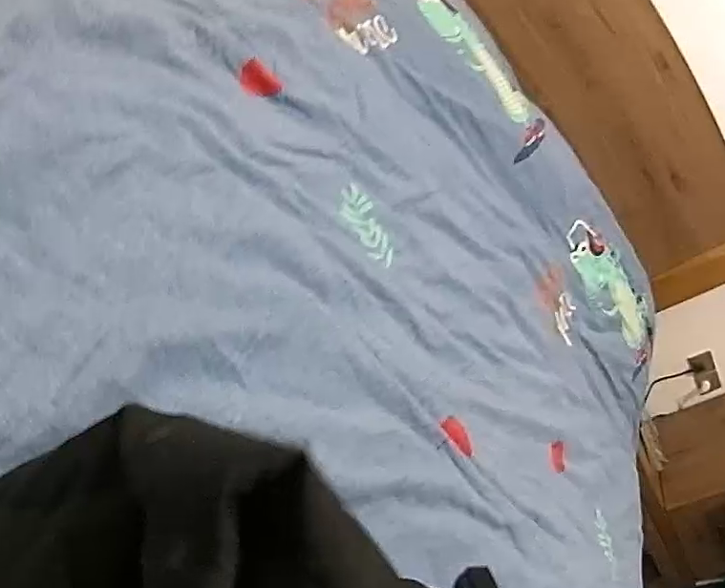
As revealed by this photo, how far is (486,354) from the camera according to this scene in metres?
0.612

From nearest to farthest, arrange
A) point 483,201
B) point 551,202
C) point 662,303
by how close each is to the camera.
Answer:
1. point 483,201
2. point 551,202
3. point 662,303

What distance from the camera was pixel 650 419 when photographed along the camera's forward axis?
5.741 feet

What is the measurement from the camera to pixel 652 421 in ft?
5.773

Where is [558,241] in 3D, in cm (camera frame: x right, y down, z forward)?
(35.8, -10.7, 104.5)

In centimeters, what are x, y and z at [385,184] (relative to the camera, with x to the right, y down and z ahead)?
(2.3, -11.0, 58.4)

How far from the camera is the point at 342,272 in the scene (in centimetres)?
43.6

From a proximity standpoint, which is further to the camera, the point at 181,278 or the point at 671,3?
the point at 671,3

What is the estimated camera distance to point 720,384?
5.586ft

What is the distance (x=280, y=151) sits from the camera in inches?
17.73

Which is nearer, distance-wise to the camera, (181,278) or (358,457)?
(181,278)

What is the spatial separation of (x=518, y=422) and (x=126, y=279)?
0.459 metres

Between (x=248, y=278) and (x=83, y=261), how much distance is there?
0.109 meters

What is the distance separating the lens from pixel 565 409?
2.465 feet

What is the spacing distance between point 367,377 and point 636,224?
1317 mm

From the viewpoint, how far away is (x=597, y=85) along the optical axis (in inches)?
51.47

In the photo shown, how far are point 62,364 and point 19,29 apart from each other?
0.215m

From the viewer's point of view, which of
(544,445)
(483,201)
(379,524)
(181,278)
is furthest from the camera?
(483,201)

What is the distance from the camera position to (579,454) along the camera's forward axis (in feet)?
2.405

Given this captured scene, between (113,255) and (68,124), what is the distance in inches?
3.41

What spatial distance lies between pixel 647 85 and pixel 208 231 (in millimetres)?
1327

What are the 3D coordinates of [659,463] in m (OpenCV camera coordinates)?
(0.944, 0.487, 1.627)

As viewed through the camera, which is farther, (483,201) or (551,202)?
(551,202)
